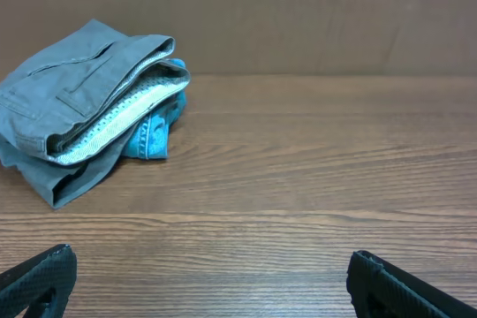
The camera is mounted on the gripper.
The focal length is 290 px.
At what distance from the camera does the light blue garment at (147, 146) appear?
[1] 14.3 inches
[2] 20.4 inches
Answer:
1
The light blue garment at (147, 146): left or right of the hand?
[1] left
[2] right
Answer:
1
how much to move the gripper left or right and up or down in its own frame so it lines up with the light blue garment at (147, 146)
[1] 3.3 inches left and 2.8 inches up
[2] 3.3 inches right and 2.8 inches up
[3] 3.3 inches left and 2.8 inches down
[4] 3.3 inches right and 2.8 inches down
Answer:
3
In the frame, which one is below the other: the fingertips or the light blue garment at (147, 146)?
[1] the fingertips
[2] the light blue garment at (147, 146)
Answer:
1
